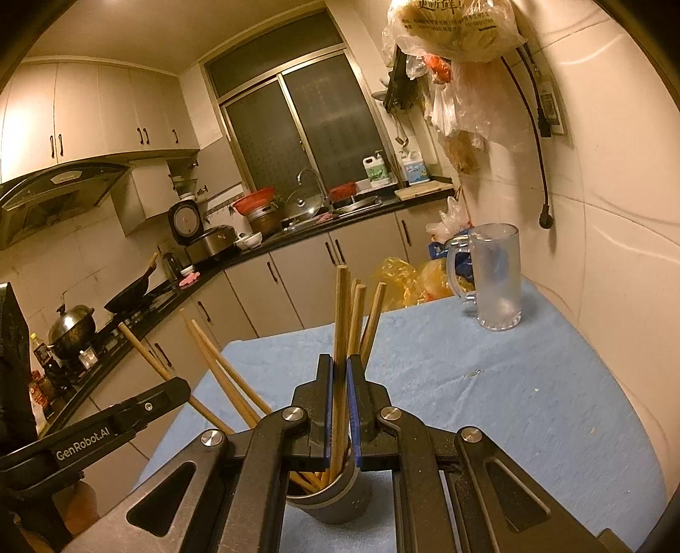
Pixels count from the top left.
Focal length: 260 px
Point x=412, y=371 and point x=288, y=104: which one is nearer to the camera?
(1) point x=412, y=371
(2) point x=288, y=104

1

Calculate the distance from point x=160, y=232 to point x=258, y=303.
(1) 0.51 meters
(2) 1.89 meters
(3) 0.98 meters
(4) 0.27 meters

3

How far is point x=258, y=303 from me, looking through this camera?
(1) 1.64 meters
(2) 3.46 meters
(3) 7.30 meters

1

